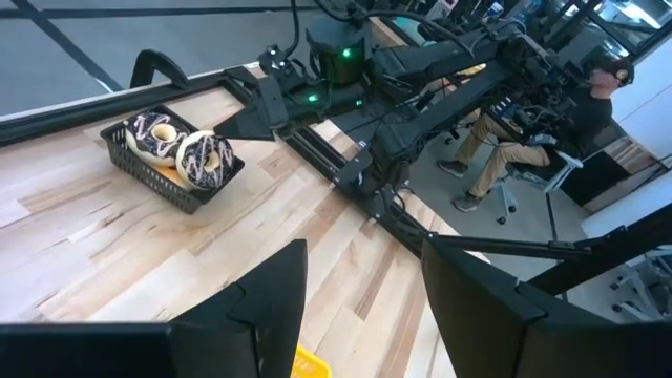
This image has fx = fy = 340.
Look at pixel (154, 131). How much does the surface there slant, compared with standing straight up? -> 77°.
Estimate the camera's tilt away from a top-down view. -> 53°.
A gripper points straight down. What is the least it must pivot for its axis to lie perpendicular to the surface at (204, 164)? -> 46°.
